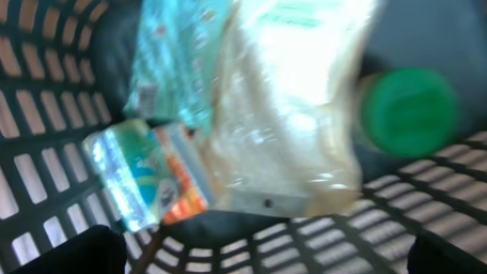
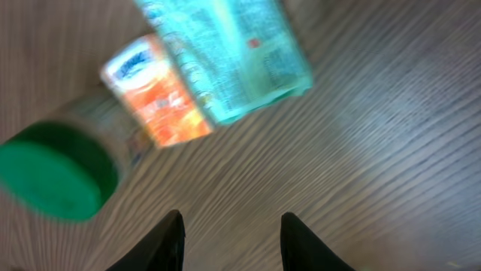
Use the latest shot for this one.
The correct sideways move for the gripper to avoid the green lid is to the right.
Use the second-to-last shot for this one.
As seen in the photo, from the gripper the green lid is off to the right.
